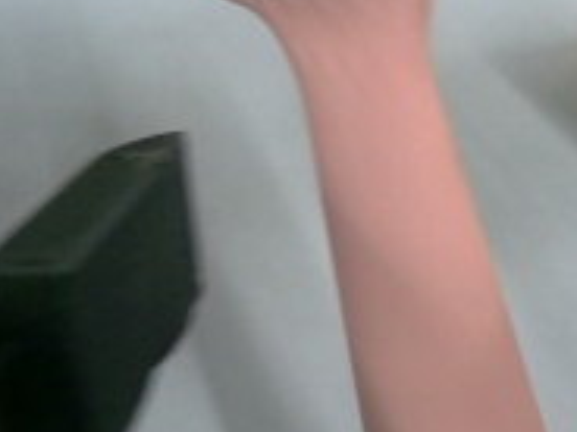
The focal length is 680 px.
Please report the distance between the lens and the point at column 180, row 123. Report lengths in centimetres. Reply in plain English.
The point at column 180, row 123 is at a depth of 26.0 centimetres.
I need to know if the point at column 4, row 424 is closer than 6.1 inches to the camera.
Yes.
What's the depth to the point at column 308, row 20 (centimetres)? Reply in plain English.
Seen from the camera, the point at column 308, row 20 lies at a depth of 12.7 centimetres.
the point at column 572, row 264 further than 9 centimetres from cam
Yes.
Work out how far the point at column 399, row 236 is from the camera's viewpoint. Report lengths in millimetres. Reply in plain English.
The distance from the camera to the point at column 399, row 236 is 100 millimetres.
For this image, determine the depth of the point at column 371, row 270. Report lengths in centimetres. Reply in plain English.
Looking through the camera, the point at column 371, row 270 is about 10.1 centimetres away.
